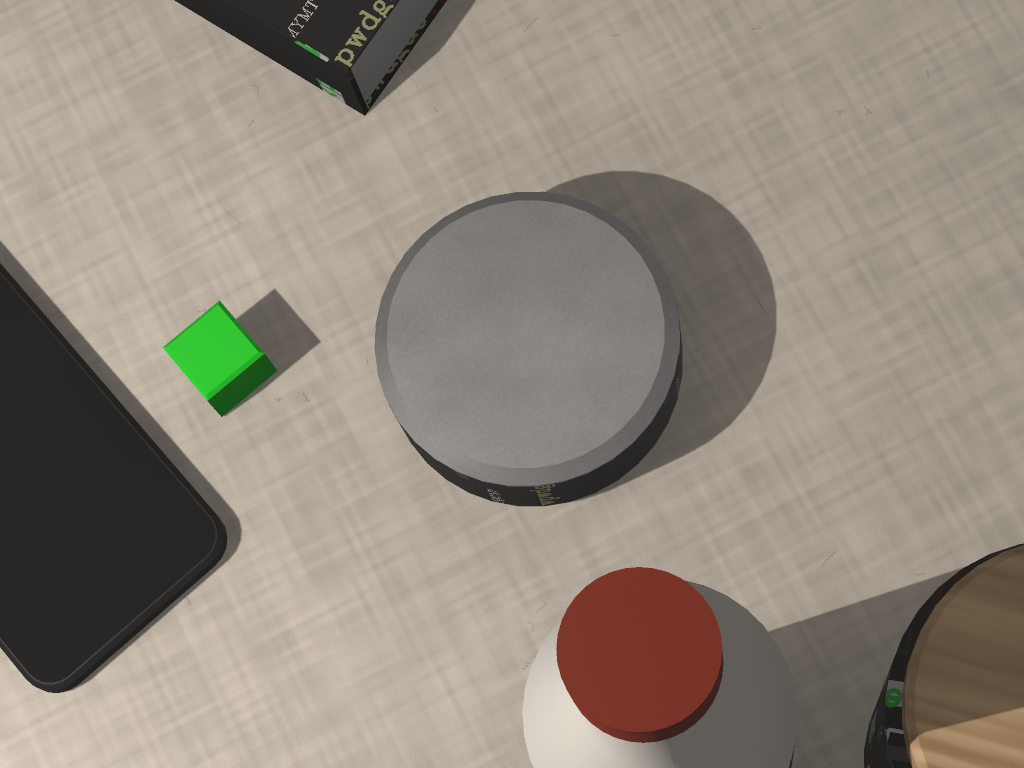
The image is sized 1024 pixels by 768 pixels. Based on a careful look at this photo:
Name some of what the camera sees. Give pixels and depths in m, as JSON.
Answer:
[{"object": "can", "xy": [530, 348], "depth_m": 0.647}, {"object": "bottle", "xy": [658, 681], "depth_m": 0.424}]

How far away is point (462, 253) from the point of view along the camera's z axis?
0.66 m

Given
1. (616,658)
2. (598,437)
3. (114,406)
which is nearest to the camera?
(616,658)

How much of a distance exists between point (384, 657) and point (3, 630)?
4.28 inches

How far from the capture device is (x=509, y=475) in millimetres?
640

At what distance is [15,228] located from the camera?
70.9cm

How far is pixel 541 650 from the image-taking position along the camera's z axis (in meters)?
0.52

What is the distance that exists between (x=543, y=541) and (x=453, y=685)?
0.05m

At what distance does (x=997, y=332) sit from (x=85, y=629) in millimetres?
272

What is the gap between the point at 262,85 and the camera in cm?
71.3

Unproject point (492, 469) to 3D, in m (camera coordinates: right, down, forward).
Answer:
(-0.005, 0.023, 0.640)

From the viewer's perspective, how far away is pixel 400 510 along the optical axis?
2.214 feet

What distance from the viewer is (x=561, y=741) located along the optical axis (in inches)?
19.35

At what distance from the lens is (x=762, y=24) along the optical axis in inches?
27.66

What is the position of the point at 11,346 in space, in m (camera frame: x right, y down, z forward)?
(-0.147, -0.011, 0.691)

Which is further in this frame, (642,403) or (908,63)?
(908,63)

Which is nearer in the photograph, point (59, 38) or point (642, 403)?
point (642, 403)
